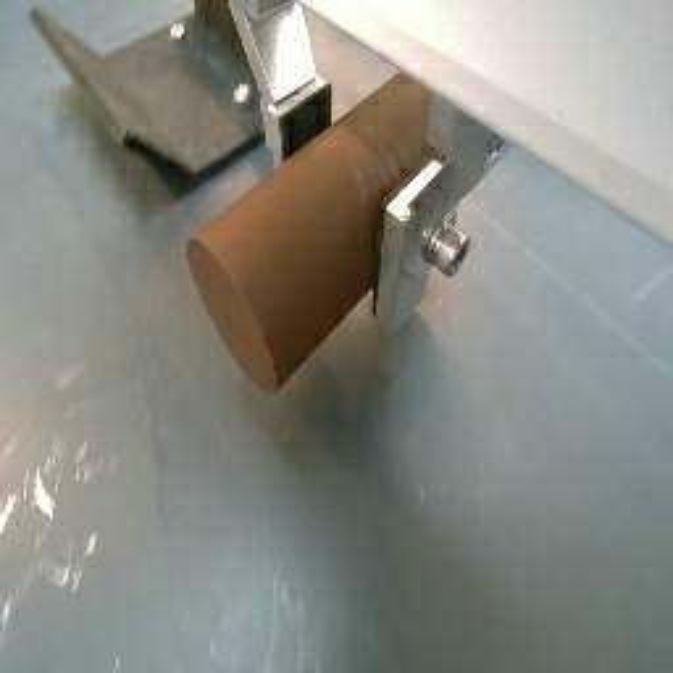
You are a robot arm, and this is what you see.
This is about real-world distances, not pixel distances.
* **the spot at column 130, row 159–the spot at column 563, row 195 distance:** 236 millimetres
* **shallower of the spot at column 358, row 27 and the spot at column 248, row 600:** The spot at column 358, row 27
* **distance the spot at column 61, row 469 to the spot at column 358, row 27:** 150 millimetres
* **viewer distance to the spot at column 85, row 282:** 189 millimetres
